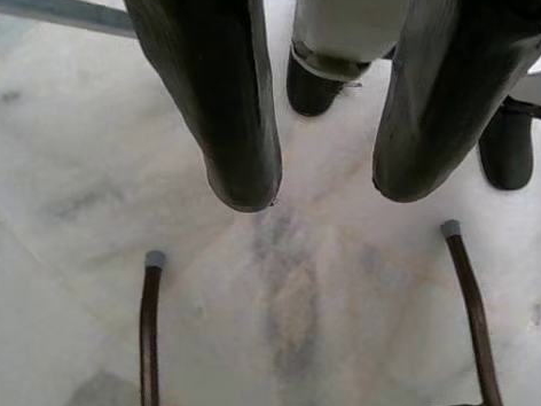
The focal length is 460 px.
<question>Estimate the distance that separates the spot at 65,266 and the spot at 138,398. Report lengths in centimetres. Round it. Number only.</question>
<answer>21</answer>
<question>I want to know how far the spot at 481,241 is from the camera. Report lengths in centimetres. Round it. Number only.</question>
<answer>61</answer>
<question>Give me the depth of the spot at 487,215. Report lengths in centimetres. Round it. Number only.</question>
<answer>61</answer>
<question>Range to the spot at 65,266 (centimetres)? Round it. Number only.</question>
<answer>64</answer>
<question>How far does the camera sit from the spot at 138,398 (centimetres)? Round it. Number only.</question>
<answer>63</answer>
<question>Which is the more distant of the spot at 233,221 and the spot at 151,387?</question>
<answer>spot at 233,221</answer>
<question>dist the spot at 481,241 to the spot at 362,291 (centimetres)? Round it. Number only.</question>
<answer>18</answer>
